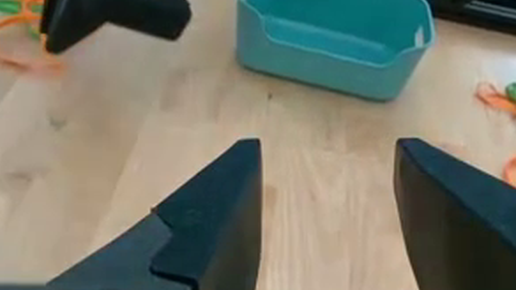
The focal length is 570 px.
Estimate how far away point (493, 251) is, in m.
0.07
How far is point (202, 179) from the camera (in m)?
0.09
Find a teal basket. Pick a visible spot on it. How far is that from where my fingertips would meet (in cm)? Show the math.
Where the fingertips would meet: at (330, 174), depth ≈ 11.0 cm
Teal basket: at (333, 25), depth ≈ 51.1 cm
Forward = object depth - fingertip depth = 51.1 - 11.0 = 40.1 cm
Right of the fingertips ≈ 4.0 cm
Down from the fingertips ≈ -6.2 cm
Straight-line distance = sqrt(forward^2 + right^2 + down^2) = sqrt(40.1^2 + 4.0^2 + (-6.2)^2) = 40.8 cm
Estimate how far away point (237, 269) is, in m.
0.08
